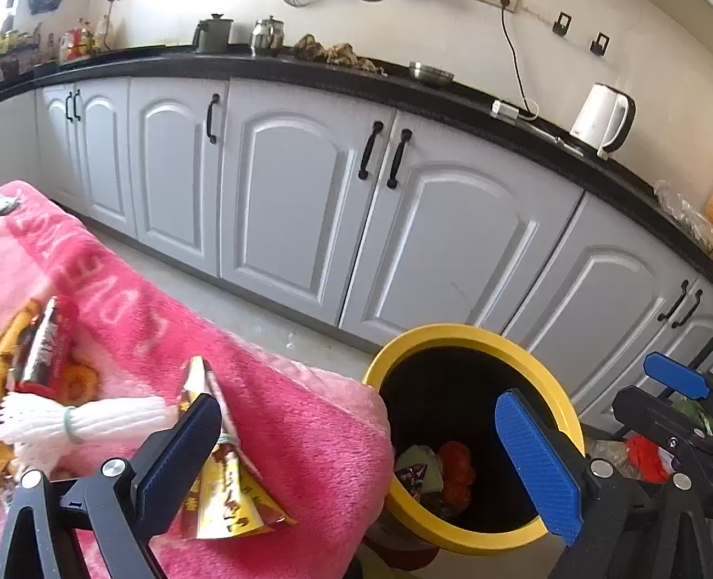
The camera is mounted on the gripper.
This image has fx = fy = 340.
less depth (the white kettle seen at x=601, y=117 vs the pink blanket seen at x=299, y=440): The pink blanket.
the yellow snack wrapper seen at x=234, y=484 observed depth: 14.0 centimetres.
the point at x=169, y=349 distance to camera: 23.2 centimetres.
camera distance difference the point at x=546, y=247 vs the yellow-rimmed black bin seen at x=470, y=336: 21.0 centimetres.
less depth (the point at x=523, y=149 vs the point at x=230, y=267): The point at x=523, y=149.
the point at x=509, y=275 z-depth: 68.0 centimetres.
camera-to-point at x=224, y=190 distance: 80.0 centimetres.
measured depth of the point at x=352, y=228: 74.8 centimetres.
